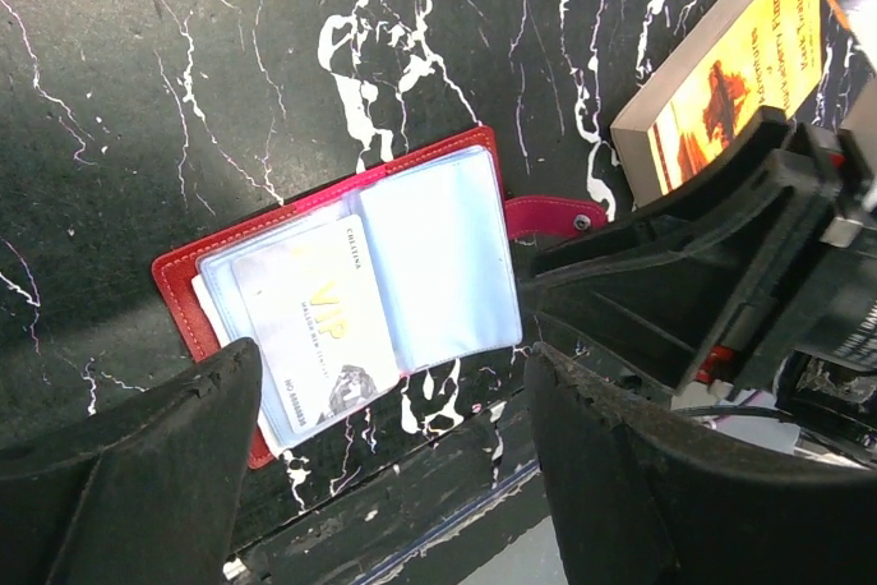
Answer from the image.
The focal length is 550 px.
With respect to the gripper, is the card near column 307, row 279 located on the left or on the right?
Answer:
left
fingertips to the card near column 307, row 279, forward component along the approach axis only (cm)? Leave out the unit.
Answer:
6
